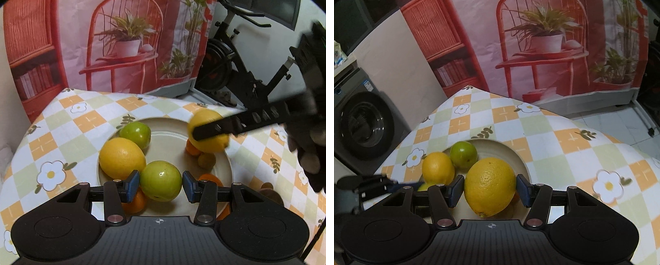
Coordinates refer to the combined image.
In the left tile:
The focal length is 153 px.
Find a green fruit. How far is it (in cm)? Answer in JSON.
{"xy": [160, 180], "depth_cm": 13.7}
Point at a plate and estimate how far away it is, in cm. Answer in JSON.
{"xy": [169, 142], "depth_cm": 26.4}
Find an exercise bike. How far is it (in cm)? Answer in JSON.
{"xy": [234, 67], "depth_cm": 108.7}
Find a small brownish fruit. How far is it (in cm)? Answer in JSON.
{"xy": [207, 160], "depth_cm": 22.4}
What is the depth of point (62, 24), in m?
0.342
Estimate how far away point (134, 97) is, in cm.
37.0
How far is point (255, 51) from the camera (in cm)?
103.1
